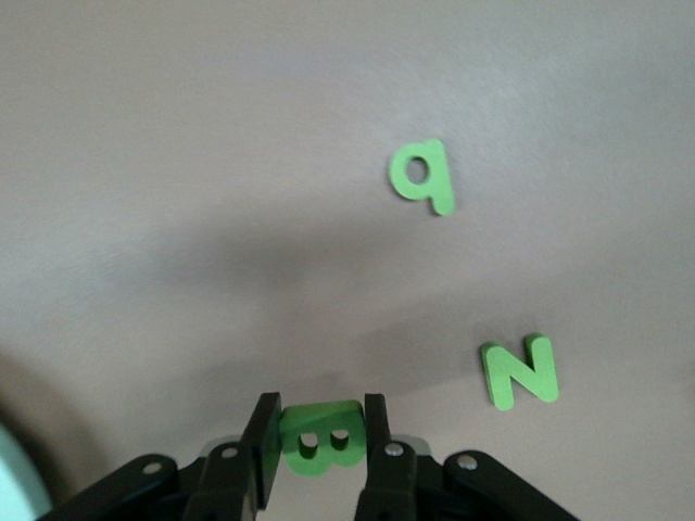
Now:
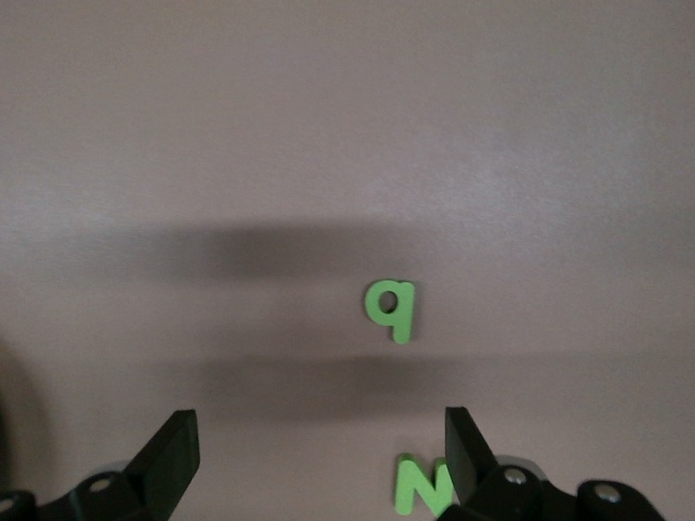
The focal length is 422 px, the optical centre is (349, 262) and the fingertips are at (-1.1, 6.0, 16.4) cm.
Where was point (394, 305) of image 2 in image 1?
[425, 172]
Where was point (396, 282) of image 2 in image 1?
[420, 144]
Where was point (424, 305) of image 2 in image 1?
[459, 161]
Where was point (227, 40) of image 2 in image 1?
out of view
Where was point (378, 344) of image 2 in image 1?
[421, 225]
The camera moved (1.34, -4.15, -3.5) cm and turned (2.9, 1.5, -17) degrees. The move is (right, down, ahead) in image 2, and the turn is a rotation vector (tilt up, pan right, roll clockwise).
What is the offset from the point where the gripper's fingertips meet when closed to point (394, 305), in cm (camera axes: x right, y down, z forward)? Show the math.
Match in image 1: (425, 172)
Lens distortion: small
Without the rotation = (425, 172) rotated by (-2.9, -1.5, 17) degrees = (433, 218)
Disparity in y = 218 - 305 = -87 px
Pixels from centre = 218 - 262 = -44 px
Depth = (focal length * move down - pixels from centre * move ahead) / disparity = (422 * (-4.15) - (-44) * (-3.5)) / (-87) = (-1751.3 - 154) / (-87) = -1905.3 / (-87) = 21.9 cm
Right of the camera = (x - centre x) * depth / focal length = (394 - 349) * 21.9 / 422 = 2.3 cm
Down from the camera = (y - centre y) * depth / focal length = (305 - 262) * 21.9 / 422 = 2.2 cm
From the fingertips = (right, down, depth) - fingertips = (2.3, 2.2, 21.9) - (-1.1, 6.0, 16.4) = (3.4, -3.8, 5.5) cm
Is that point where the fingertips would close? no
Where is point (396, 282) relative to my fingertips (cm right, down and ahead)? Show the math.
Match in image 1: (420, 144)
Lens distortion: small
Without the rotation = (420, 144) rotated by (-2.9, -1.5, 17) degrees = (436, 191)
Disparity in y = 191 - 282 = -91 px
Pixels from centre = 191 - 262 = -71 px
Depth = (focal length * move down - pixels from centre * move ahead) / disparity = (422 * (-4.15) - (-71) * (-3.5)) / (-91) = (-1751.3 - 248.5) / (-91) = -1999.8 / (-91) = 22.0 cm
Right of the camera = (x - centre x) * depth / focal length = (396 - 349) * 22.0 / 422 = 2.5 cm
Down from the camera = (y - centre y) * depth / focal length = (282 - 262) * 22.0 / 422 = 1.0 cm
From the fingertips = (right, down, depth) - fingertips = (2.5, 1.0, 22.0) - (-1.1, 6.0, 16.4) = (3.6, -5.0, 5.6) cm
Is that point where the fingertips would close? no
